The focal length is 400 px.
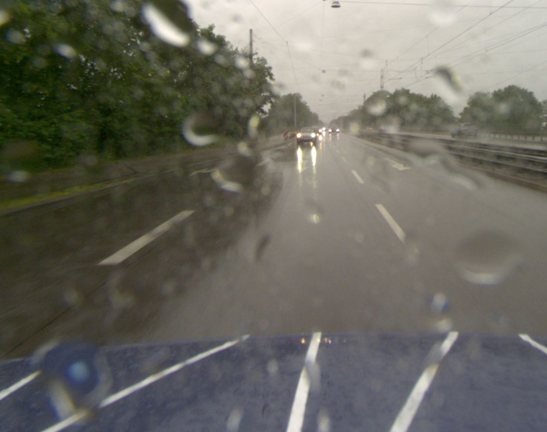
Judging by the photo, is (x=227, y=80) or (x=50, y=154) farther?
(x=227, y=80)

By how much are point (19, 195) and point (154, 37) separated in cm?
1649

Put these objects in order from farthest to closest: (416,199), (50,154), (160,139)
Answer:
(160,139) > (50,154) > (416,199)

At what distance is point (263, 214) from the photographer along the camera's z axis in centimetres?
811

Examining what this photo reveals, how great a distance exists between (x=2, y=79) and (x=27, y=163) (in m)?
2.97

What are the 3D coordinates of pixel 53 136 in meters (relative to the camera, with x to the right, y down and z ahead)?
(-7.70, -2.93, 15.00)

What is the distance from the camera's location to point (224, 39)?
103 feet

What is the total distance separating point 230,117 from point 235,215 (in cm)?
2661

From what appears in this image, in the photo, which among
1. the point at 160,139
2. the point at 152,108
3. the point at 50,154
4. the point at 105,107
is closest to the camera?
the point at 50,154

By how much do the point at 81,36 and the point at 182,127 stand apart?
8.07m

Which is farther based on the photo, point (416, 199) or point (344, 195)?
point (344, 195)

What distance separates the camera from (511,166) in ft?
42.7

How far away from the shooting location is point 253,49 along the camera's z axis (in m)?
42.4

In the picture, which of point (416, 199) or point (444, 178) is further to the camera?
point (444, 178)

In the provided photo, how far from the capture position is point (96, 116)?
17.2 meters

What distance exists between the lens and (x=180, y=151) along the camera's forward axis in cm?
2390

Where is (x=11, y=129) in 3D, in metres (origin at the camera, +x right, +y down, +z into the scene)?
(-8.44, -2.91, 13.87)

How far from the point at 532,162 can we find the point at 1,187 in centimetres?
1648

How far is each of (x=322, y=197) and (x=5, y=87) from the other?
13842mm

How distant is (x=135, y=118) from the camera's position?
2122 cm

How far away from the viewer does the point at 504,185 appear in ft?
31.4

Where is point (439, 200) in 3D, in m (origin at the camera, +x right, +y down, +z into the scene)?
(3.53, -0.32, 8.29)

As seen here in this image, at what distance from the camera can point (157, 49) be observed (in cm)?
2223
